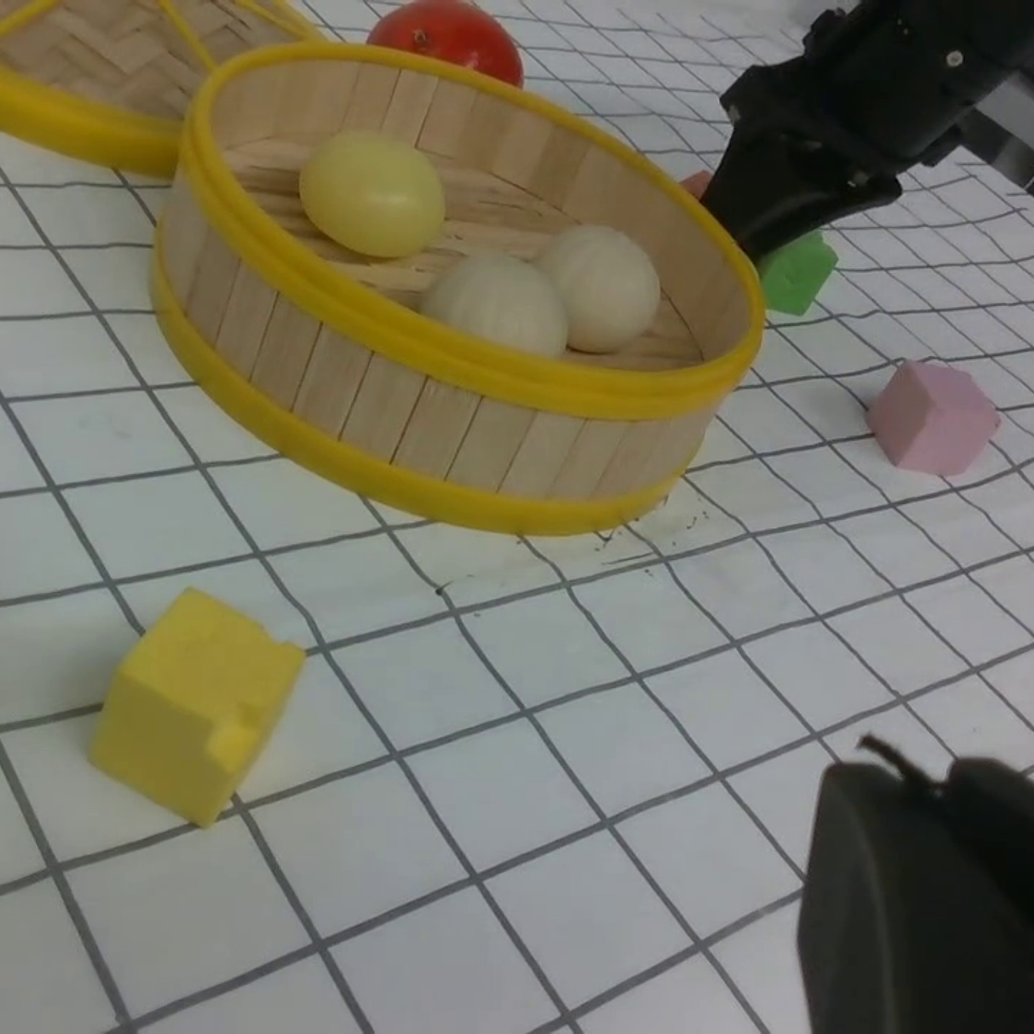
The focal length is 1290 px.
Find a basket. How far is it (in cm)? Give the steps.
Pixel: (501, 440)
Edges: (173, 187), (720, 401)
Apparent size = √((720 - 173)² + (401 - 187)²) = 587 px
Actual size ≈ 19.6 cm
Depth = focal length × actual size / apparent size = 1290 × 19.6 / 587 = 43.1 cm
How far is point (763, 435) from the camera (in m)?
0.54
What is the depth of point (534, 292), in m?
0.43
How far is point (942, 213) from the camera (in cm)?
81.7
